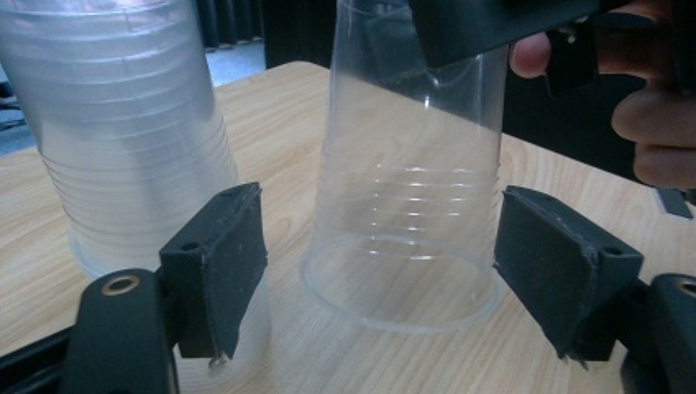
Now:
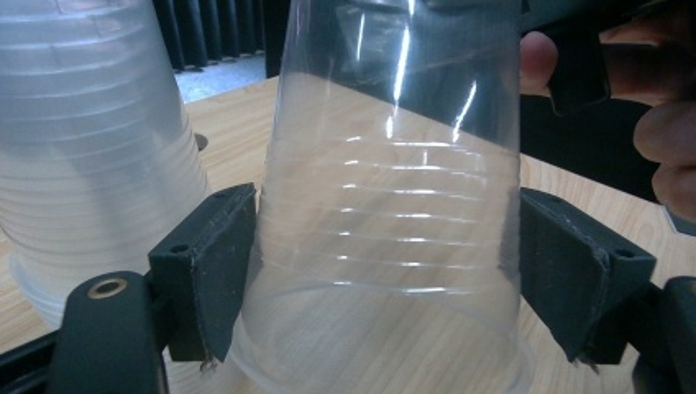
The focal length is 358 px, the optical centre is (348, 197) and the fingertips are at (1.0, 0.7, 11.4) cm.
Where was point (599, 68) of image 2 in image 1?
[591, 57]
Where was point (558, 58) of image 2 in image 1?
[552, 54]
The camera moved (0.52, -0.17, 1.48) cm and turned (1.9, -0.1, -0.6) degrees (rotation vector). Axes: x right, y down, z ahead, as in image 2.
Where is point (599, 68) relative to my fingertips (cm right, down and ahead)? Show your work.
Same point in image 1: (591, 57)
Lens distortion: small
Without the rotation = (591, 57) rotated by (-1.9, 0.1, 0.6) degrees = (590, 73)
Shift in x = 590 - 599 = -9 px, too small to triangulate
Depth ≈ 12.3 cm
Right of the camera ≈ 8.8 cm
Down from the camera ≈ -4.5 cm
Offset = (right, down, depth) - fingertips = (8.8, -4.5, 12.3) - (1.0, 0.7, 11.4) = (7.8, -5.2, 0.9) cm
Between the fingers? no
